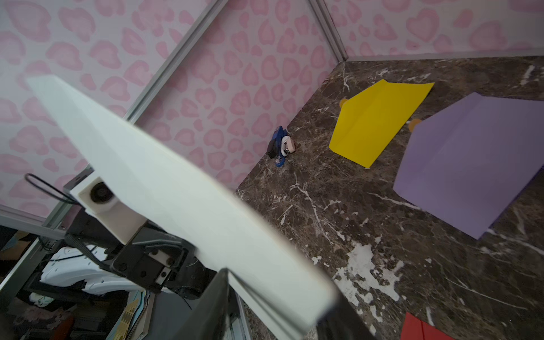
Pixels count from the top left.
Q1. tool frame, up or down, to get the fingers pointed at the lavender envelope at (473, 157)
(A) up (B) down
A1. B

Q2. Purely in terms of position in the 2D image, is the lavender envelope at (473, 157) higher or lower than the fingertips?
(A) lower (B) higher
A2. B

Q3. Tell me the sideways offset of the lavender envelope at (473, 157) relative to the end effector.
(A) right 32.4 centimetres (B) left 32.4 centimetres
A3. A

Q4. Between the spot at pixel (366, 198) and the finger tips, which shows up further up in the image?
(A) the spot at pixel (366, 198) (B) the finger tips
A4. A

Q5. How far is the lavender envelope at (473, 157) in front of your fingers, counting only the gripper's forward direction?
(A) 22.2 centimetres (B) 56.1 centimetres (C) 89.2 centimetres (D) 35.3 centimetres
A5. A

